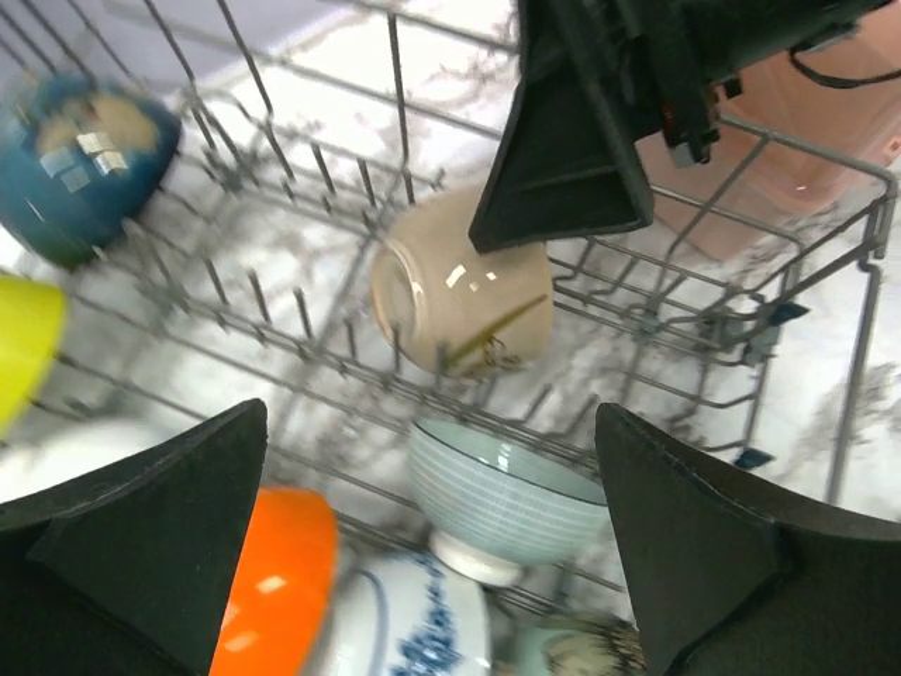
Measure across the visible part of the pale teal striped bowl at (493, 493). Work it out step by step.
Real size: about 8.7 cm
Edges: (410, 471), (579, 552)
Apparent size = sqrt((579 - 410)^2 + (552 - 471)^2) = 187 px
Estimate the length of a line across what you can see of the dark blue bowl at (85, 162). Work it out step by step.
Real size: about 10.5 cm
Edges: (21, 241), (116, 83)
Apparent size = sqrt((116 - 21)^2 + (241 - 83)^2) = 184 px
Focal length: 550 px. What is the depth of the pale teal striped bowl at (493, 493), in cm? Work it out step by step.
Distance from the camera = focal length * real size / apparent size = 550 * 8.7 / 187 = 25.6 cm
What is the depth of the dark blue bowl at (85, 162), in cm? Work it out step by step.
Distance from the camera = focal length * real size / apparent size = 550 * 10.5 / 184 = 31.4 cm
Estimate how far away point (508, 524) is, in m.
0.239
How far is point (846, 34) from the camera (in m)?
0.171
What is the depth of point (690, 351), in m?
0.399
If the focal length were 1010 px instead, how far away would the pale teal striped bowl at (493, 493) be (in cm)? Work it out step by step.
Distance from the camera = focal length * real size / apparent size = 1010 * 8.7 / 187 = 47.0 cm
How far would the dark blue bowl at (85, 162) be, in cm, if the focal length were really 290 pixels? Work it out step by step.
Distance from the camera = focal length * real size / apparent size = 290 * 10.5 / 184 = 16.5 cm
